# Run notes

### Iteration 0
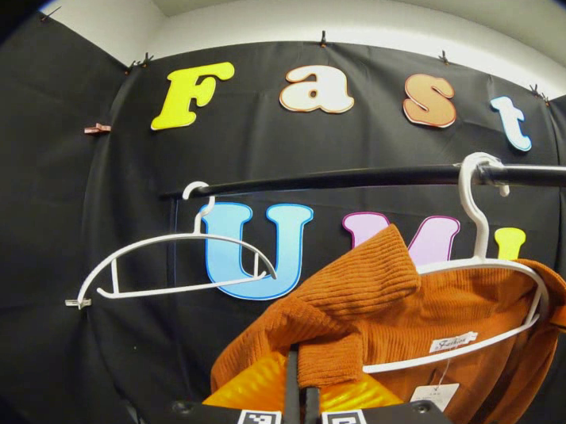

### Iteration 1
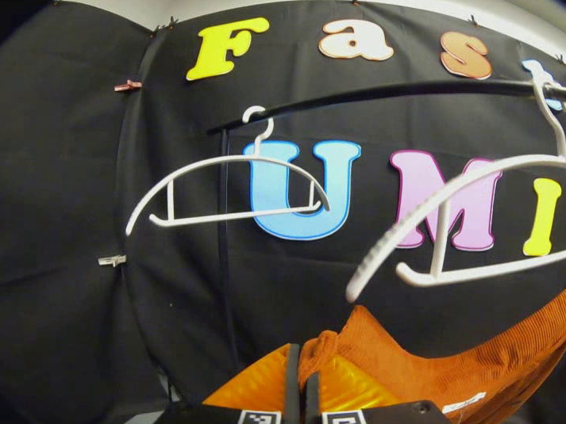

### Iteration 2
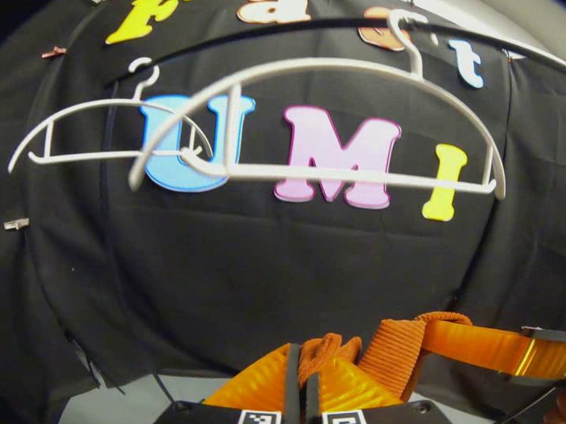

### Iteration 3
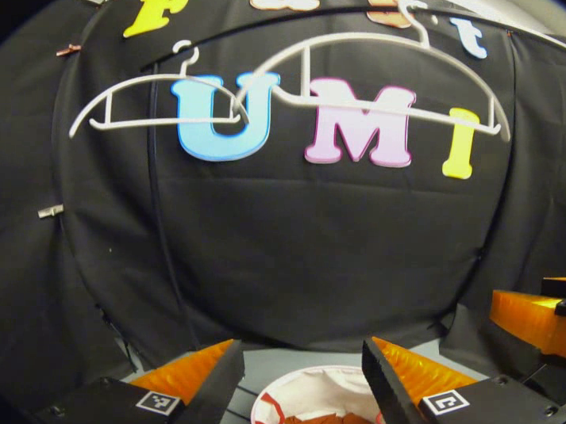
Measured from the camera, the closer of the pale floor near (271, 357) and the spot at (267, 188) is the spot at (267, 188).
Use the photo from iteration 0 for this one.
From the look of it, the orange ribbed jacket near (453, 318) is 16 cm from the camera.
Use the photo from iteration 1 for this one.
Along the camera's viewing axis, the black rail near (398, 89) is 22 cm out.
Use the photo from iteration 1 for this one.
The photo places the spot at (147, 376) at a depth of 77 cm.
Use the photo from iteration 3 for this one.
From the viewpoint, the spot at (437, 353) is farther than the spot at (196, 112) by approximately 18 cm.
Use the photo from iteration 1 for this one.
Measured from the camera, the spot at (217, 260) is 77 cm away.
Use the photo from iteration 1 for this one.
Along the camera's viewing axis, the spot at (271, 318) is 74 cm out.
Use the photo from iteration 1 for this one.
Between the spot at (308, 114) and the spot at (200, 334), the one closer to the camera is the spot at (308, 114).
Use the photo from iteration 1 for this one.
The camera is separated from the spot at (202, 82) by 74 cm.
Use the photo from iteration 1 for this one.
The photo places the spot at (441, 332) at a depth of 59 cm.
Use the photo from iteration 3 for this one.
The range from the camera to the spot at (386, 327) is 95 cm.
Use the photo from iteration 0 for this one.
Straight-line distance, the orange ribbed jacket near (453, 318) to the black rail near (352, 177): 17 cm.
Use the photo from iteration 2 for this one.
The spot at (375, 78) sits 66 cm from the camera.
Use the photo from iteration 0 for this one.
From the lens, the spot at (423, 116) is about 71 cm away.
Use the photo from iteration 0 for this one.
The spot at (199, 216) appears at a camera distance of 42 cm.
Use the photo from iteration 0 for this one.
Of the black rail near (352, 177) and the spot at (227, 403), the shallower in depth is the spot at (227, 403).
